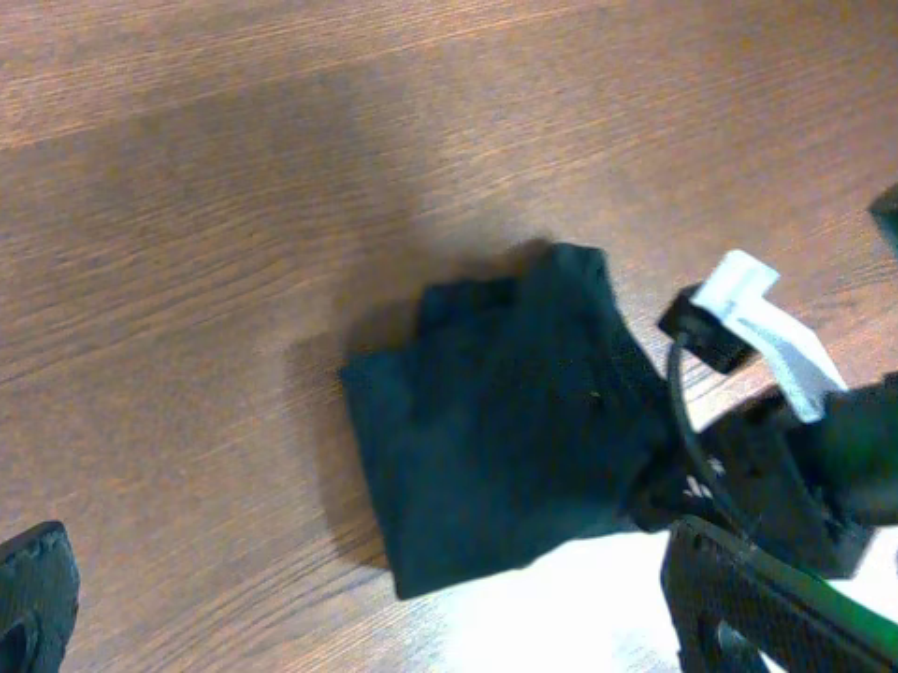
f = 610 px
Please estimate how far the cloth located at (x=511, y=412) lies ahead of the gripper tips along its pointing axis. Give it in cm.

21.9 centimetres

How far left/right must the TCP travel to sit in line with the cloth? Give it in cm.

7.8 centimetres right

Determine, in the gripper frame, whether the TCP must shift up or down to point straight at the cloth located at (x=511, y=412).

down

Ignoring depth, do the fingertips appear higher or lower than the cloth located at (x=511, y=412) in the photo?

lower

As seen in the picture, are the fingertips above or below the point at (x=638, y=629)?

above

